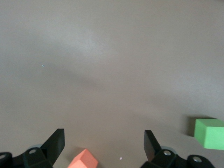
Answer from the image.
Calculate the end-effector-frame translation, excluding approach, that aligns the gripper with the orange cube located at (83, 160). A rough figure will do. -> 3 in left, then 7 in down.
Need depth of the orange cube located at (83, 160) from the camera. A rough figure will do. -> About 16 in.
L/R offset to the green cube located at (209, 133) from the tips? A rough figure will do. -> 10 in right.
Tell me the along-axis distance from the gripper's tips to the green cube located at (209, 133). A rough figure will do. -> About 7 in.
